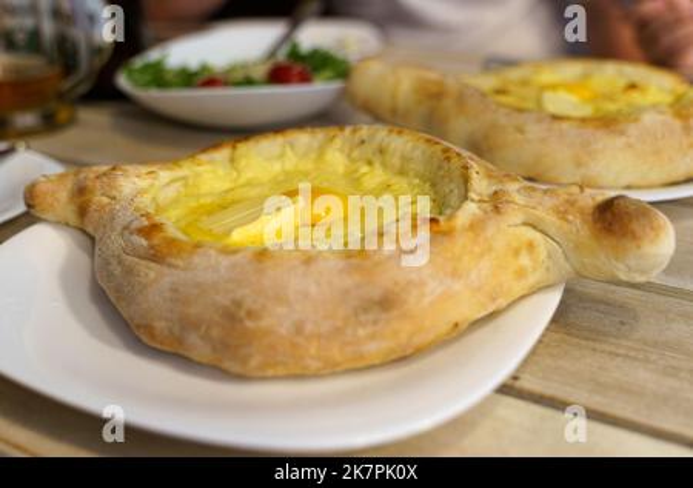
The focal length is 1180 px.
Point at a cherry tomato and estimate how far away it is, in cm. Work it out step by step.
Position in the image: (290, 73)
Edges: (270, 73), (311, 74)
Size in pixels = sqrt((311 - 270)^2 + (74 - 73)^2) = 41 px
Real size ≈ 3.1 cm
Depth = focal length * real size / size in pixels = 1180 * 3.1 / 41 = 89.2 cm
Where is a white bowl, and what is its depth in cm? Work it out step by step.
Position in the image: (251, 96)
Edges: (128, 96), (381, 46)
Size in pixels = sqrt((381 - 128)^2 + (96 - 46)^2) = 258 px
Real size ≈ 18.8 cm
Depth = focal length * real size / size in pixels = 1180 * 18.8 / 258 = 86.0 cm
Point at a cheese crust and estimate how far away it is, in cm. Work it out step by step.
Position in the image: (345, 284)
Edges: (36, 214), (673, 242)
Size in pixels = sqrt((673 - 36)^2 + (242 - 214)^2) = 638 px
Real size ≈ 29.7 cm
Depth = focal length * real size / size in pixels = 1180 * 29.7 / 638 = 54.9 cm
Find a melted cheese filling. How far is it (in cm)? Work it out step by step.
Position in the image: (264, 180)
Edges: (153, 208), (427, 183)
Size in pixels = sqrt((427 - 153)^2 + (208 - 183)^2) = 275 px
Real size ≈ 14.5 cm
Depth = focal length * real size / size in pixels = 1180 * 14.5 / 275 = 62.2 cm
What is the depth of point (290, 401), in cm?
52.1
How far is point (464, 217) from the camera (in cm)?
55.8
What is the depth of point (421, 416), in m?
0.503
